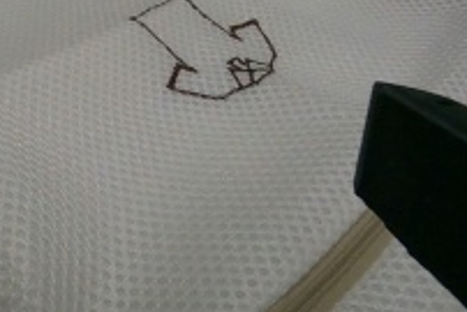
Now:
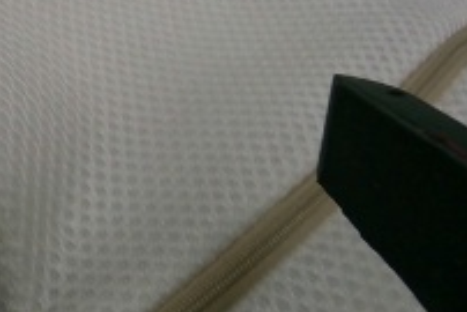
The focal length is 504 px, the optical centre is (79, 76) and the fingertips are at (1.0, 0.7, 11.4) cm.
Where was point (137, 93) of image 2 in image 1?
[150, 201]
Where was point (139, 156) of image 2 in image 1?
[155, 257]
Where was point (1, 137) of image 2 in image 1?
[33, 243]
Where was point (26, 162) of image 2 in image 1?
[55, 265]
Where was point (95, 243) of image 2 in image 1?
out of view
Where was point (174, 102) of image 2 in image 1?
[183, 209]
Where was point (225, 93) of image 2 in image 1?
[229, 199]
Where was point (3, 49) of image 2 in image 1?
[33, 165]
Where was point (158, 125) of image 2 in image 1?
[170, 229]
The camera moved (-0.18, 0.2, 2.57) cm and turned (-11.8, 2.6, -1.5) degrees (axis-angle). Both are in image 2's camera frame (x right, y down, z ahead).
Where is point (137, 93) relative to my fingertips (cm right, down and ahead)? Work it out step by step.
In image 1: (150, 201)
Lens distortion: small
Corrected for the turn = (150, 201) rotated by (11.8, -2.6, 1.5) degrees = (123, 96)
Disparity in x = 123 - 137 = -14 px
Pixels from centre = 123 - 79 = 44 px
Depth = (focal length × move right - pixels from centre × move ahead) / disparity = (504 × (-0.18) - 44 × 2.57) / (-14) = (-90.72 - 113.08) / (-14) = -203.8 / (-14) = 14.6 cm
Right of the camera = (x - centre x) × depth / focal length = (137 - 79) × 14.6 / 504 = 1.7 cm
Down from the camera = (y - centre y) × depth / focal length = (93 - 76) × 14.6 / 504 = 0.5 cm
From the fingertips = (right, down, depth) - fingertips = (1.7, 0.5, 14.6) - (1.0, 0.7, 11.4) = (0.7, -0.2, 3.2) cm
Would the fingertips close on that exact spot? no
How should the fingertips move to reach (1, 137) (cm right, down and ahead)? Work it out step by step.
In image 1: (33, 243)
Lens distortion: small
Corrected for the turn = (33, 243) rotated by (11.8, -2.6, 1.5) degrees = (9, 133)
Disparity in x = 9 - 1 = 8 px, too small to triangulate
Depth by eye ≈ 13.3 cm
Right of the camera = (x - centre x) × depth / focal length = (1 - 79) × 13.3 / 504 = -2.1 cm
Down from the camera = (y - centre y) × depth / focal length = (137 - 76) × 13.3 / 504 = 1.6 cm
From the fingertips = (right, down, depth) - fingertips = (-2.1, 1.6, 13.3) - (1.0, 0.7, 11.4) = (-3.1, 0.9, 1.9) cm
Would the fingertips close on that exact spot? no
